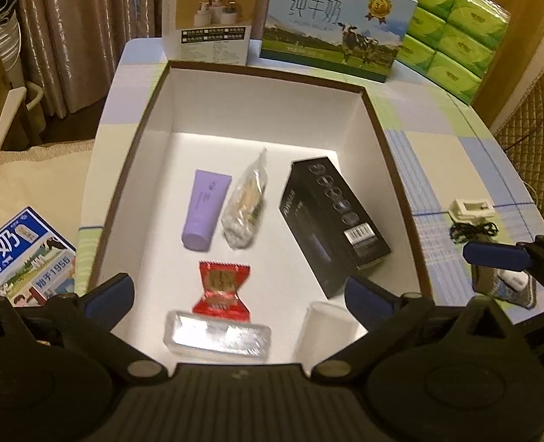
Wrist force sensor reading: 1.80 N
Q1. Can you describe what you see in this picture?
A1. A white rectangular bin holding several separate items sits on a light surface, with other items around it and black gripper parts in the foreground.

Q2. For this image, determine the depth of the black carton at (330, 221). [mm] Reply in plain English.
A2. The photo places the black carton at (330, 221) at a depth of 292mm.

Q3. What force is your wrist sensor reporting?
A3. 1.80 N

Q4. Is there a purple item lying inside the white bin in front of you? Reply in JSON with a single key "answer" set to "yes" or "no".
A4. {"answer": "yes"}

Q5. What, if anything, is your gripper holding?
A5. Nothing

